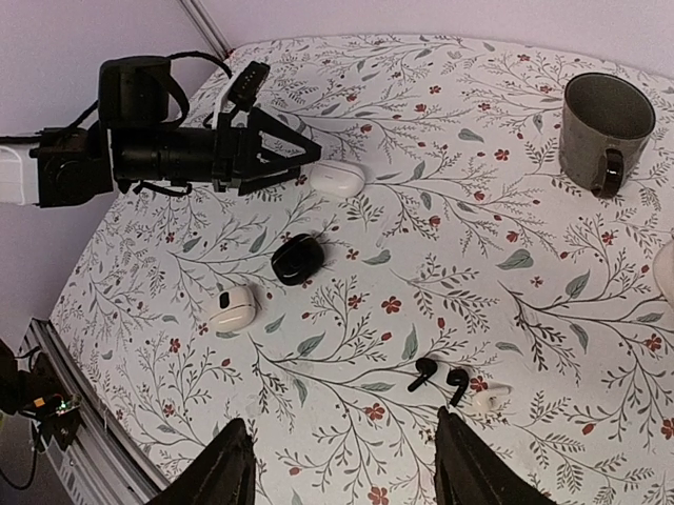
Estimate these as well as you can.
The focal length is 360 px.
**Set the gripper width for the round black case at (296,258): how wide is it?
A: 55 mm B: 217 mm C: 109 mm D: 433 mm**
A

**Tell me how far into the scene the open white case at (235,308) sits, measured from the camera.
A: 734 mm B: 347 mm C: 1556 mm D: 3298 mm**
B

